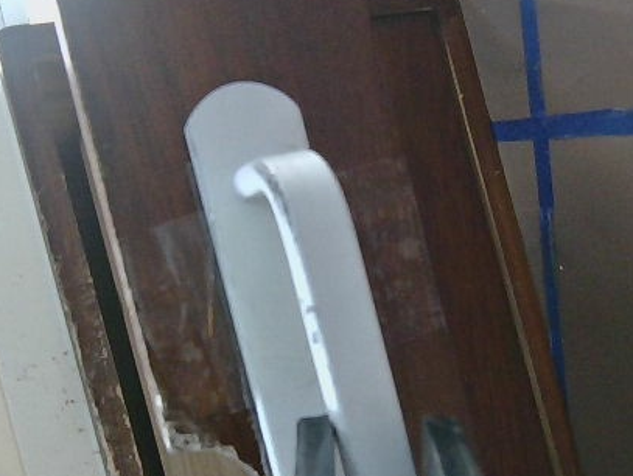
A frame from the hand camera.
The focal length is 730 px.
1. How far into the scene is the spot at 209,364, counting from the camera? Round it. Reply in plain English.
The spot at 209,364 sits about 0.17 m away.
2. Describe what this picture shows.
A close-up of a dark brown wooden door with a silver-coloured handle, chipped wood along its edge, and crossed blue tape on a surface to the right.
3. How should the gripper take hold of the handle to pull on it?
Grip around the raised bar
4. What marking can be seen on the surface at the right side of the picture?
Strips of blue tape cross each other there.
